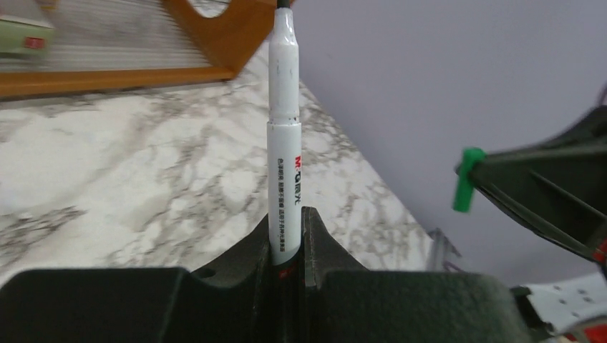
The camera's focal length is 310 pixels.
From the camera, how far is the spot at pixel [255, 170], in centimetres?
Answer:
43.2 cm
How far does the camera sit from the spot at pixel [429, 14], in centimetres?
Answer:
60.7 cm
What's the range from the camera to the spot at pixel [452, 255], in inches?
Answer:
28.3 in
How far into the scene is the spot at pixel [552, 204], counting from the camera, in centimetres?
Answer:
19.1 cm
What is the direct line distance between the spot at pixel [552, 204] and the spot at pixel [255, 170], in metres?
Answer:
0.330 m
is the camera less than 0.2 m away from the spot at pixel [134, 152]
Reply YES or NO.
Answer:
NO
